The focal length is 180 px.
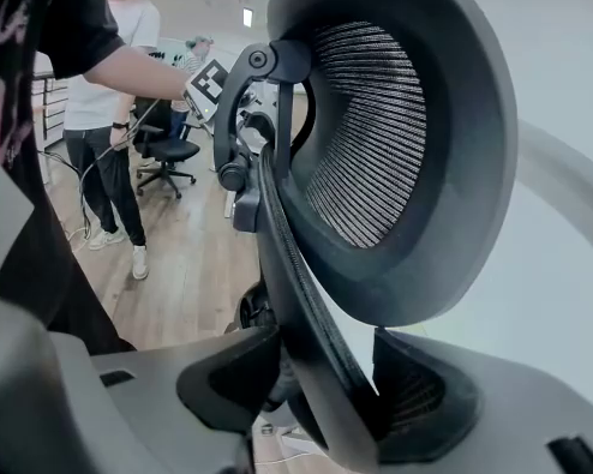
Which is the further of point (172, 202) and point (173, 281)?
point (172, 202)

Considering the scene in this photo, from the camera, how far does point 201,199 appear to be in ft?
5.612

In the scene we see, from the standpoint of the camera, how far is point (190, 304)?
0.982 m

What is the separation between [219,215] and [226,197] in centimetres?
32.0

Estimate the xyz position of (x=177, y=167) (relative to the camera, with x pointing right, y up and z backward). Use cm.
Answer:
(-146.9, 83.0, -200.0)

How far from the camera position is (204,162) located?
2290 millimetres

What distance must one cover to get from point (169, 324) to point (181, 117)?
205.6cm

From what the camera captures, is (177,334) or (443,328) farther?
(177,334)

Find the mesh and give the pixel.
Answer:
(366, 130)

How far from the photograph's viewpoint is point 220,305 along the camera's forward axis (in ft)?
3.394

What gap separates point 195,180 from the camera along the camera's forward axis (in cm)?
187.6

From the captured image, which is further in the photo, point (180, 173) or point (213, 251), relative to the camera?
point (180, 173)

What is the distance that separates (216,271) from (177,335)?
1.562ft

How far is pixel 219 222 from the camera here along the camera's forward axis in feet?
5.134

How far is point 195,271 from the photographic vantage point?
1152mm

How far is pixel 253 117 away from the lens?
29.2 centimetres

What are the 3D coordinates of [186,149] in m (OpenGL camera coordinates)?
(-1.069, 0.822, -1.560)

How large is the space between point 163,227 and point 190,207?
0.341 m
